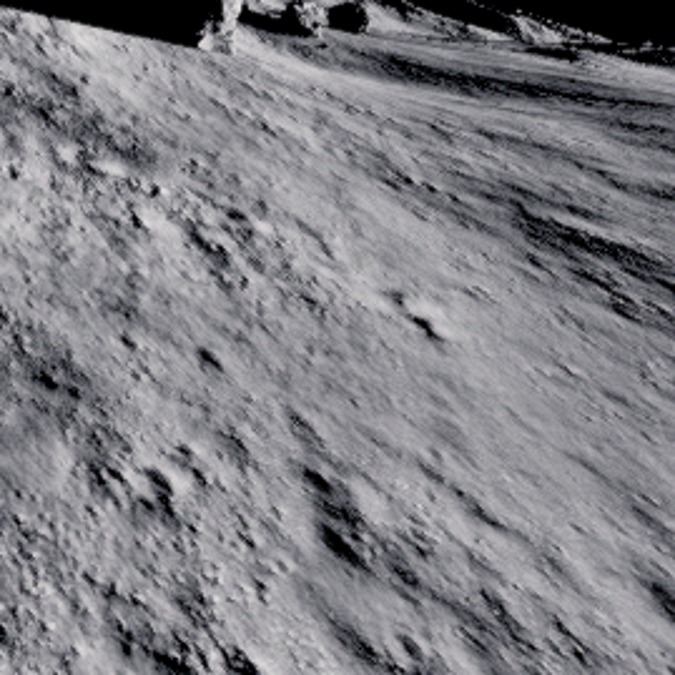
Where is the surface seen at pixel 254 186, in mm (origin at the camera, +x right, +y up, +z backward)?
(-2522, 4572, -23735)

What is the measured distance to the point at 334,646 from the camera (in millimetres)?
9612

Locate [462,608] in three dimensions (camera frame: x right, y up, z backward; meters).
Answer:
(1.35, -3.08, -10.96)

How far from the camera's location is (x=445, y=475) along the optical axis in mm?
13510

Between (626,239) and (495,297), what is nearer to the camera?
(495,297)

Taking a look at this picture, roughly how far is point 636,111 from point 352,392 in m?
65.1

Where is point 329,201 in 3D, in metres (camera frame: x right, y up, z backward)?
(-0.31, 4.27, -24.79)

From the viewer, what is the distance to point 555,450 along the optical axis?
1543 cm

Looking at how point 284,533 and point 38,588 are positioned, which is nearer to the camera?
point 38,588

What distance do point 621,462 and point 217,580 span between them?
863 cm

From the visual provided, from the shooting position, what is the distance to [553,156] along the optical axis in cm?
4115

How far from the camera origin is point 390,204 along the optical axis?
2640 cm

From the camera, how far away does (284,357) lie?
1515cm

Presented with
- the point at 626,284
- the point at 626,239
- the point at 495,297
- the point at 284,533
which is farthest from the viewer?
the point at 626,239

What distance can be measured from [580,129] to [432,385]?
4360cm

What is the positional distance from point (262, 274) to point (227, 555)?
355 inches

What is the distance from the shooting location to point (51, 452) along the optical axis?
34.0 ft

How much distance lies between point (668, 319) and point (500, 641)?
50.2 ft

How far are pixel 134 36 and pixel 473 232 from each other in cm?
2083

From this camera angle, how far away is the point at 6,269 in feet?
46.0

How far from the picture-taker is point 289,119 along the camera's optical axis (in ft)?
108

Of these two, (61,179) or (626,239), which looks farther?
(626,239)

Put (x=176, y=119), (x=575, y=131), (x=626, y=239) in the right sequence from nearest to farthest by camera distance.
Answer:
(x=176, y=119) → (x=626, y=239) → (x=575, y=131)
